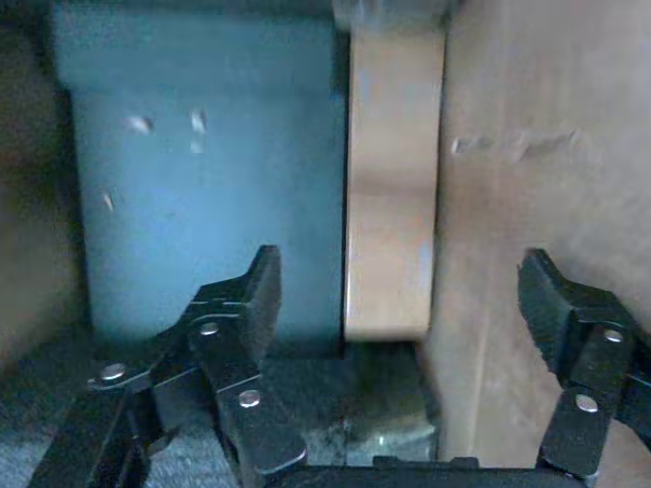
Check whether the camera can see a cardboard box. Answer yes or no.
Yes.
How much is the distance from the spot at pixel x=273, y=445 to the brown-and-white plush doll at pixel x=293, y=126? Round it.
No brown-and-white plush doll in view.
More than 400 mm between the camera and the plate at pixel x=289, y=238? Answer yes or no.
Not in the image.
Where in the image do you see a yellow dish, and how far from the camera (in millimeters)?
Yellow dish not found.
